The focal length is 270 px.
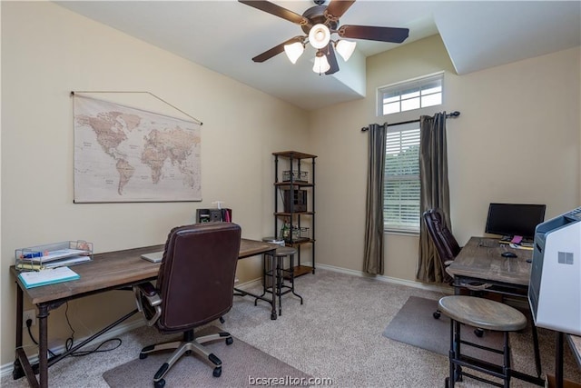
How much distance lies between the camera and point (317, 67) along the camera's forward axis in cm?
240

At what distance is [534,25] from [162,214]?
151 inches

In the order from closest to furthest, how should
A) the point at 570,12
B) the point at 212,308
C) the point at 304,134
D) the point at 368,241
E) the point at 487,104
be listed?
the point at 212,308 < the point at 570,12 < the point at 487,104 < the point at 368,241 < the point at 304,134

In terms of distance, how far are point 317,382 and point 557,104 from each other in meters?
3.50

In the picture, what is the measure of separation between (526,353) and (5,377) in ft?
12.4

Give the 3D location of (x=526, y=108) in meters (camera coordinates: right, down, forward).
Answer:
(2.57, -0.93, 2.96)

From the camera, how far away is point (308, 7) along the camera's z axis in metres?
2.26

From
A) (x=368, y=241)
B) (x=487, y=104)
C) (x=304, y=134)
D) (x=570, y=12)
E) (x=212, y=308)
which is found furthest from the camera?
(x=304, y=134)

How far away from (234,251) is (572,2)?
3162mm

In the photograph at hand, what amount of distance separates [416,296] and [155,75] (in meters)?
3.82

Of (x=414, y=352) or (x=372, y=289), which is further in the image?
(x=372, y=289)

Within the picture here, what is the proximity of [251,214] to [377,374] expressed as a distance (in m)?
2.39

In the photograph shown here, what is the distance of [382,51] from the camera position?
153 inches

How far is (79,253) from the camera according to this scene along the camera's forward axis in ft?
6.61

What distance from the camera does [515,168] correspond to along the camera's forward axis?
3.01 m

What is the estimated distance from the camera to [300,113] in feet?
15.2

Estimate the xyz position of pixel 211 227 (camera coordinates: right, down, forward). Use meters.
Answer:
(-0.50, 0.21, 1.74)

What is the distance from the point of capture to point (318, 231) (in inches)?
182

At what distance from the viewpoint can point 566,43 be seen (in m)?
2.65

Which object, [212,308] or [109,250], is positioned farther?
[109,250]

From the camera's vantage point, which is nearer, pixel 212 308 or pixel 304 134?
pixel 212 308

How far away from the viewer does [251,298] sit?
3.26 m

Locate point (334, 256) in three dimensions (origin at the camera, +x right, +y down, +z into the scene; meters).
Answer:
(0.72, 1.02, 4.42)
